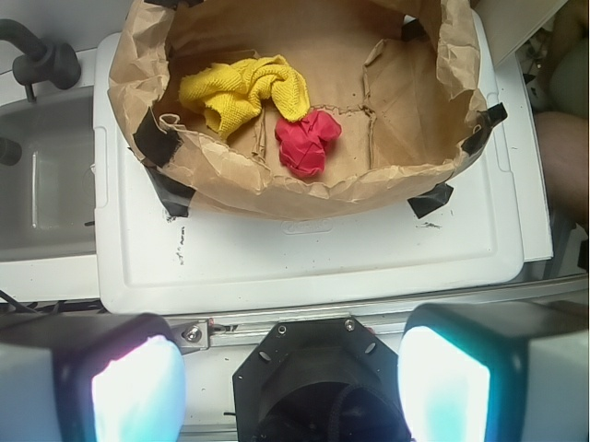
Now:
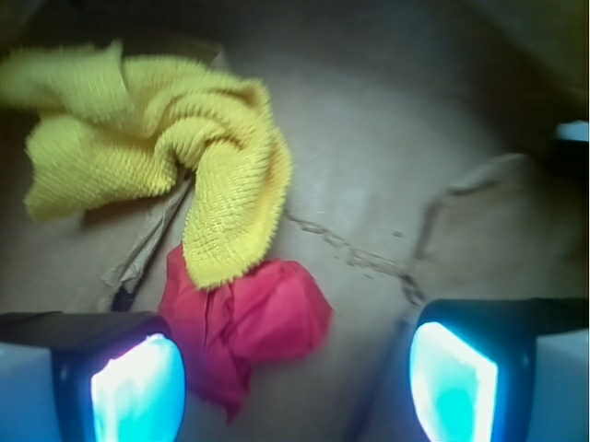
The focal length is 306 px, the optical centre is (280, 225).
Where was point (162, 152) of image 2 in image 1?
[256, 95]
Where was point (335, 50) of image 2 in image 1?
[296, 31]
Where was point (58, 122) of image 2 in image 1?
[217, 96]
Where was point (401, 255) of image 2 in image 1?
[358, 102]
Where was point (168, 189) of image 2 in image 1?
[259, 111]
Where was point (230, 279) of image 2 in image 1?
[304, 114]
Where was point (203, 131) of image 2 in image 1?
[269, 79]
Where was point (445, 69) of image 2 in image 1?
[344, 19]
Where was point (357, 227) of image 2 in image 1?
[336, 98]
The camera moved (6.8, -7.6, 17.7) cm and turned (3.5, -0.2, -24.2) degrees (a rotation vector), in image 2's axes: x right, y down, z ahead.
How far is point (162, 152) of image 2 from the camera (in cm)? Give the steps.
In image 1: (256, 95)
Lens distortion: small
Without the rotation = (256, 95) rotated by (-3.5, 0.2, 24.2) degrees = (308, 118)
Parallax in x = 308 − 162 = 146 px
Pixels from centre = 308 − 280 = 28 px
Depth = (focal length × move right − pixels from centre × move ahead) / parallax = (306 × 6.8 − 28 × 17.7) / 146 = (2080.8 − 495.6) / 146 = 1585.2 / 146 = 10.9 cm
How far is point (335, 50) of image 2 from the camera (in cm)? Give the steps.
In image 1: (296, 31)
Lens distortion: too large to triangulate
Depth by eye ≈ 13.5 cm
